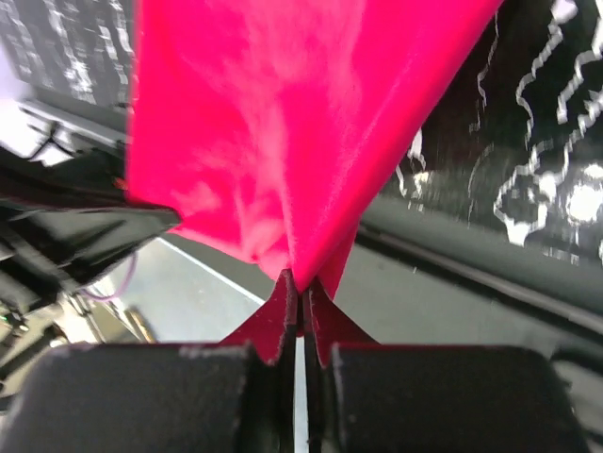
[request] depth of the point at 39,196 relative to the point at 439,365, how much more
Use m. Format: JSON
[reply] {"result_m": 0.172}
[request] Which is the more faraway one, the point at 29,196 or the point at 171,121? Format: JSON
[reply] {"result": "point at 171,121"}
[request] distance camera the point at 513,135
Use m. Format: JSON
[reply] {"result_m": 0.164}
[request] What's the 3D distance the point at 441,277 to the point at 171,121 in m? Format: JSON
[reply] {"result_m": 0.199}
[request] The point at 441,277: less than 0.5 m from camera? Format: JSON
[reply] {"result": true}
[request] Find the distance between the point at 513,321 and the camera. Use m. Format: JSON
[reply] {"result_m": 0.208}
